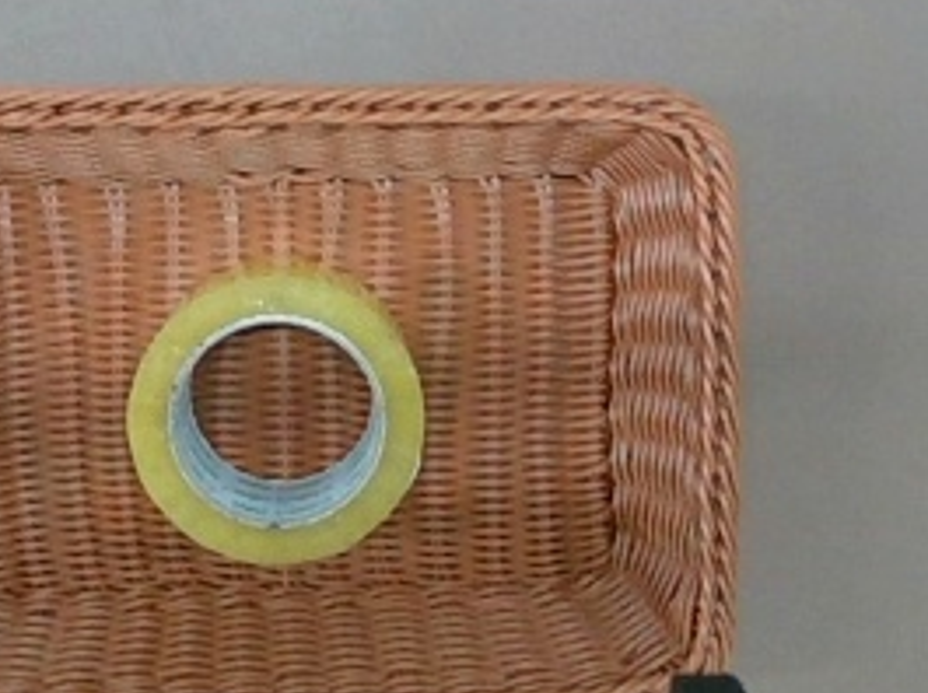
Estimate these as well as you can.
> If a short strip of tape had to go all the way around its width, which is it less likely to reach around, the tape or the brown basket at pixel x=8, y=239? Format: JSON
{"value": "the brown basket"}
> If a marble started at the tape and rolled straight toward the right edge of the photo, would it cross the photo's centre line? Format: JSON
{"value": "yes"}
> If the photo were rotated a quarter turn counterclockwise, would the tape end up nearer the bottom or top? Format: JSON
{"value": "bottom"}
